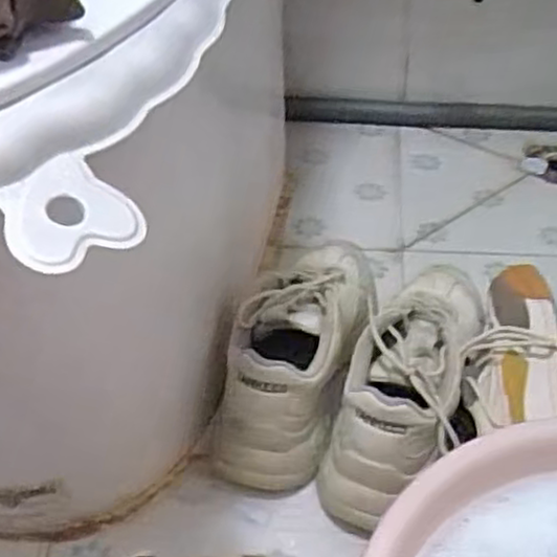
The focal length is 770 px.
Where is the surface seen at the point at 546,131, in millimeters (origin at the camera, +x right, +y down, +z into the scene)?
(380, -209, 1083)

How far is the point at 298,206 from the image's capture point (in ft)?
3.208

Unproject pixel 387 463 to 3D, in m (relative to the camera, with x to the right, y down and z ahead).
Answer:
(0.086, 0.145, 0.602)

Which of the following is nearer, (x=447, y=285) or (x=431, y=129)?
(x=447, y=285)

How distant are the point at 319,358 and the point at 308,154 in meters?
0.467

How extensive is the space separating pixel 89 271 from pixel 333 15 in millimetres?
571

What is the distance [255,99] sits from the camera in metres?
1.115

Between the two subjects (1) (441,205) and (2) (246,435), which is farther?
(1) (441,205)

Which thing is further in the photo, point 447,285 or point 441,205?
point 441,205

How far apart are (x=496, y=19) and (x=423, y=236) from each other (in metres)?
0.328

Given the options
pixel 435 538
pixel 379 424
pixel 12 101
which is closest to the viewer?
pixel 12 101

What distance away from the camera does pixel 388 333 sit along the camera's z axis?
0.674 m

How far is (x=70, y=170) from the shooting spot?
0.357 meters

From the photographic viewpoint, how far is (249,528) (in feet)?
2.136

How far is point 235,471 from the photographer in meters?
0.667

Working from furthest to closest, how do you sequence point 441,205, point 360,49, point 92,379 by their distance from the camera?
1. point 360,49
2. point 441,205
3. point 92,379

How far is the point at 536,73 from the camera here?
107.3cm

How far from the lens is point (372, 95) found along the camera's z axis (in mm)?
1108

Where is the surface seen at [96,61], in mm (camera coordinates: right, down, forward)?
(-87, -104, 377)

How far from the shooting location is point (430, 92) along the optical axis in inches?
43.22

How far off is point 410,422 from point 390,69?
63.5 cm

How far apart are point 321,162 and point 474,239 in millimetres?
238

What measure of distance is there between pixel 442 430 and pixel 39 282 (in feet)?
1.120
